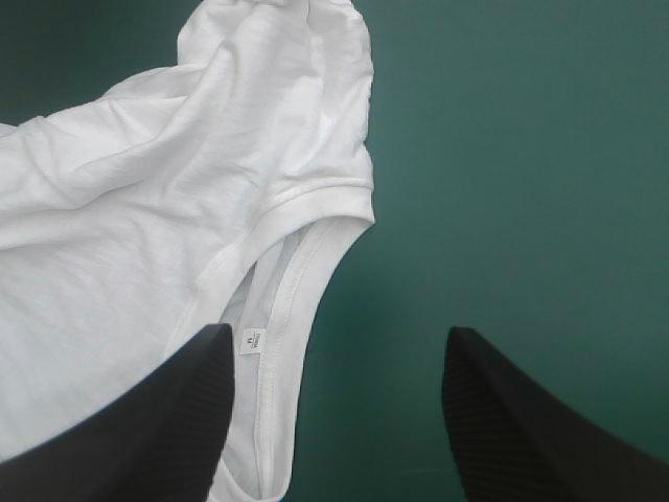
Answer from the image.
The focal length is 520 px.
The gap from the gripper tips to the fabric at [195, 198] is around 22.6 cm.
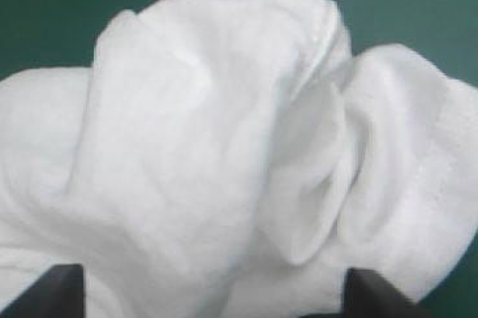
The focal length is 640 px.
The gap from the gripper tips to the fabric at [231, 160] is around 3.1 cm.
